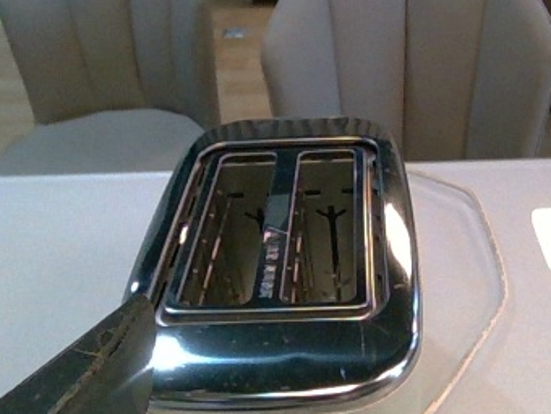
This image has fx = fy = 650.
### Which way, and how far, should the hand shift sideways to be centered on the toaster at (274, 271)? Reply in plain English.
56 millimeters to the left to line up with the toaster at (274, 271).

### How far ahead of the fingertips is the toaster at (274, 271), measured along the gripper's pointing direction? Reply in plain English.
Still 188 millimeters.

